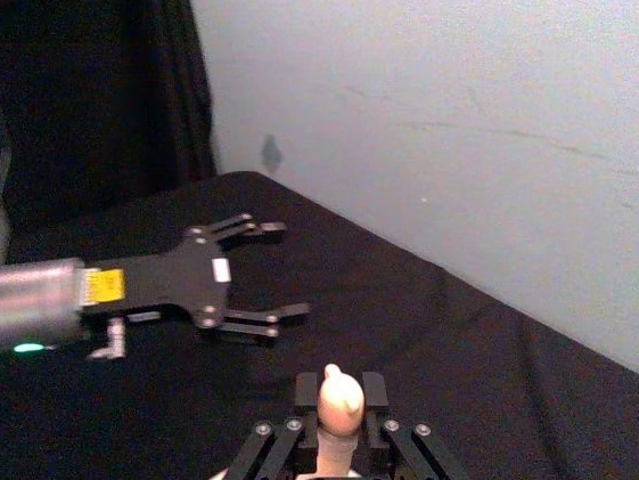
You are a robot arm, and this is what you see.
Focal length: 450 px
Operator: How much extra distance from the camera does the spot at (183, 389) have compared with the spot at (305, 400)? A rough figure will do.
Robot: Approximately 247 millimeters
Operator: How much distance separates the camera from the spot at (164, 242)? A rough figure will do.
Robot: Approximately 614 millimeters
Operator: The spot at (403, 293): more than 890 millimeters from the lens or not?
Robot: Nope
Operator: So how far away from us is the spot at (493, 194) in this picture? A rough figure will do.
Robot: Approximately 446 millimeters
Operator: Distance, the spot at (493, 194) to the spot at (6, 3)? A rough figure will do.
Robot: Approximately 754 millimeters
Operator: Give me the depth of the spot at (456, 43). A rough figure will do.
Robot: Approximately 420 millimeters
Operator: Is the spot at (6, 3) less than 400 millimeters from the camera?
Robot: Nope
